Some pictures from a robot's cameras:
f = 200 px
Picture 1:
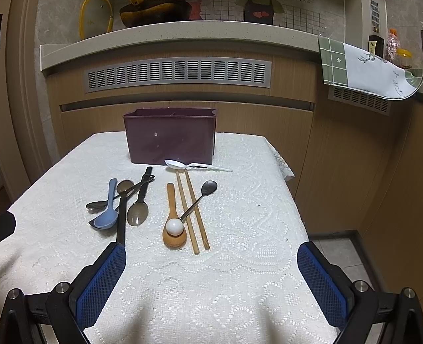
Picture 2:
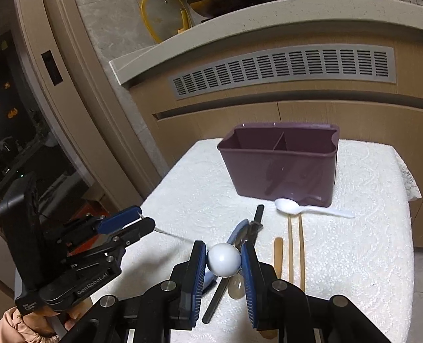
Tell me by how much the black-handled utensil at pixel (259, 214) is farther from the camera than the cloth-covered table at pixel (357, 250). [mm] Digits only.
118

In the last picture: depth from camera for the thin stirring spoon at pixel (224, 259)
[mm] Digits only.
105

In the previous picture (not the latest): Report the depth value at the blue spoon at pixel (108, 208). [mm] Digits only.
282

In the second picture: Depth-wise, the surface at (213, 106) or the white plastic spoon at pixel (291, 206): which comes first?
white plastic spoon at pixel (291, 206)

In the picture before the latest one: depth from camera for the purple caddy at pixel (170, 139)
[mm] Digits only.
383

